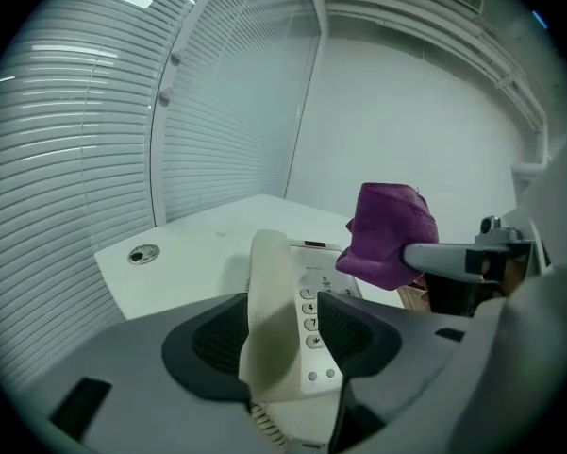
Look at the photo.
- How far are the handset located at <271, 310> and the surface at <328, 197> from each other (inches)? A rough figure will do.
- A string stretched from the handset located at <271, 310> to the surface at <328, 197> would measure 47in.
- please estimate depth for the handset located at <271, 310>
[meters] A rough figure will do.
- From the viewpoint of this photo, the handset located at <271, 310> is 0.12m away.
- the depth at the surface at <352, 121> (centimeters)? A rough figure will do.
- From the viewpoint of this photo, the surface at <352, 121> is 92cm away.
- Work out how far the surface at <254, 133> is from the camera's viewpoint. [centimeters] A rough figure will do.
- Looking through the camera, the surface at <254, 133> is about 60cm away.
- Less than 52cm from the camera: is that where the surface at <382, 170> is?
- No.
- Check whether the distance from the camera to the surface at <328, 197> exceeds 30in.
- Yes.
